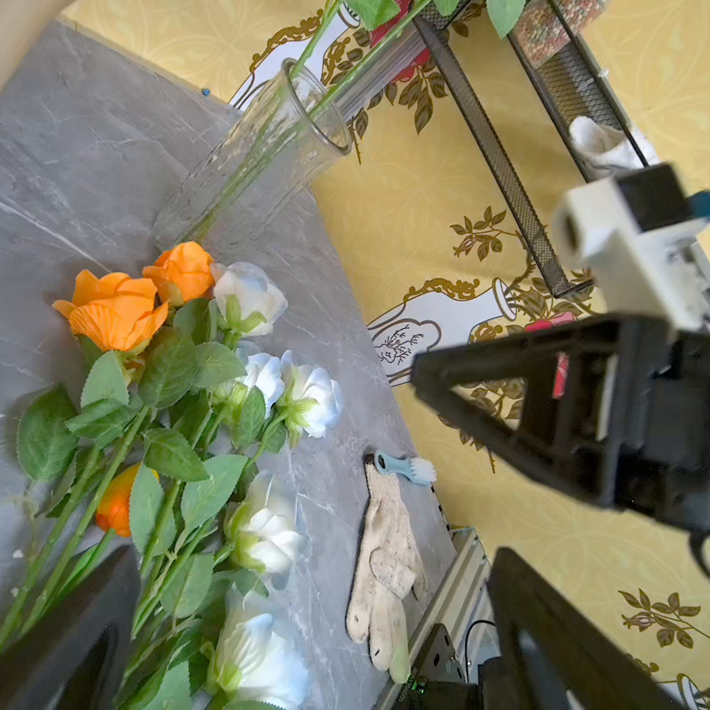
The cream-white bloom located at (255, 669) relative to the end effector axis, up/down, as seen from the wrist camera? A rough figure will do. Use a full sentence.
The TCP, moving up or down in the tool frame to center on the cream-white bloom located at (255, 669), needs to go 191 mm down.
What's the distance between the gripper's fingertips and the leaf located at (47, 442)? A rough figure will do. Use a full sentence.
The leaf located at (47, 442) is located 228 mm from the end effector's fingertips.
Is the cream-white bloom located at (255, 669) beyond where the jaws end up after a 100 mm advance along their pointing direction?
no
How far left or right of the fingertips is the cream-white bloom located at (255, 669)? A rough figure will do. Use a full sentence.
Lining my fingers up with the cream-white bloom located at (255, 669) takes a sideways move of 32 mm left.
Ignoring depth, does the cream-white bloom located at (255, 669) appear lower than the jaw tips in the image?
Yes.
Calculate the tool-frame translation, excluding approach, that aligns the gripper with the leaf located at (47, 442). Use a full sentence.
To line the gripper up with the leaf located at (47, 442) in its own frame, it should move 165 mm left and 77 mm down.
